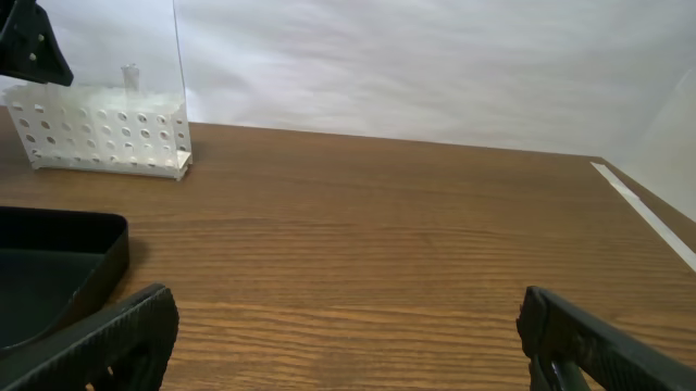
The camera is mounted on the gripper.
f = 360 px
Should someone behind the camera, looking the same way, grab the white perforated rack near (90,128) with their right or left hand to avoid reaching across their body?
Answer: Left
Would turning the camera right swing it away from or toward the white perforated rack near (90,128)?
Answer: Away from
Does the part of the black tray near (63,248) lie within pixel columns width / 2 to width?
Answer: No
